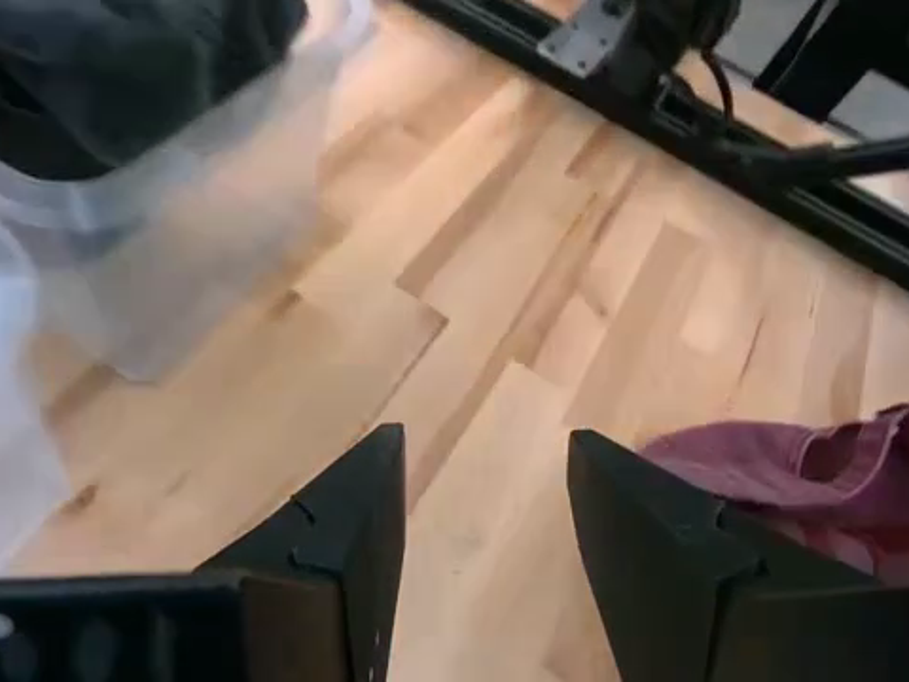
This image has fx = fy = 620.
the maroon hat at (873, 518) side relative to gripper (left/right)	right
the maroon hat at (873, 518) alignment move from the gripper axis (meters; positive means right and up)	0.24, -0.16
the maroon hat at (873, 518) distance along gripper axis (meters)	0.20
